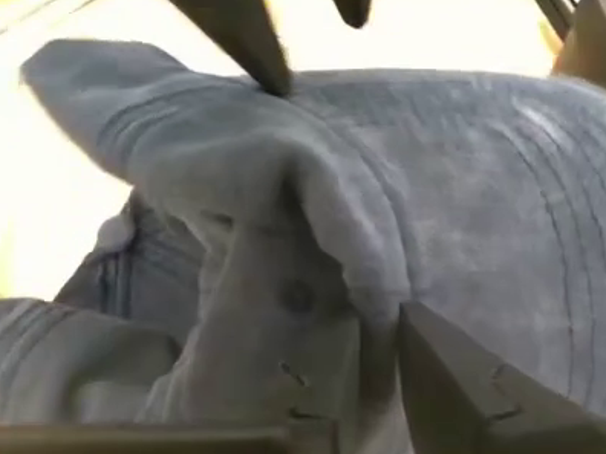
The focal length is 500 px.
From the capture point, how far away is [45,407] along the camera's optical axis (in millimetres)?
136

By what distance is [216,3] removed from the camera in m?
0.123

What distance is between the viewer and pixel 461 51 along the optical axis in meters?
0.335

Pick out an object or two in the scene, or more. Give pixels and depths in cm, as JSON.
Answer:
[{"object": "row-stitched brim", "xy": [568, 220], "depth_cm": 12.3}]

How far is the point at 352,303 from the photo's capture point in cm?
10.6

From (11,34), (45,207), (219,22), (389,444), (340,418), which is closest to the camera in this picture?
(340,418)

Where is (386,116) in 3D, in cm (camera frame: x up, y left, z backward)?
(2.9, -2.2, -13.1)

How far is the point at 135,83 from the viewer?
5.47 inches

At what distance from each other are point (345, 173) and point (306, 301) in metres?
0.030

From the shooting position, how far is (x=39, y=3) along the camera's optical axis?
0.991ft

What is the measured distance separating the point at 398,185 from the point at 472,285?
0.095ft

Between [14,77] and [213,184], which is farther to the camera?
[14,77]

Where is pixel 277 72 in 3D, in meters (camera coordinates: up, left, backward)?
(0.043, 0.007, -0.140)

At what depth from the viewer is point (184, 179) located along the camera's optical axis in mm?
118

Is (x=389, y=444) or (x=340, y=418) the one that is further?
(x=389, y=444)

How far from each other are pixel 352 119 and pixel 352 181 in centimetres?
2.6

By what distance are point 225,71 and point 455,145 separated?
0.680ft

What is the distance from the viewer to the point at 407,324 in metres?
0.093
